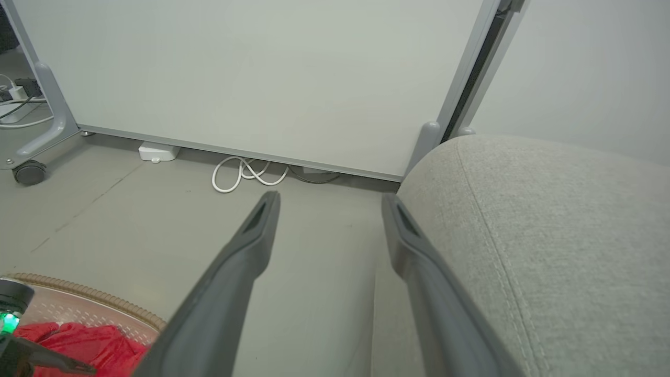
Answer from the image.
* **pale grey wheeled partition panel position in the image:** column 251, row 74
* **the spot at column 121, row 357 z distance from camera (centimeters):** 30.1
* **the spot at column 602, row 287 observed depth (centimeters):** 13.7
* **small white box (x, y):** column 157, row 152
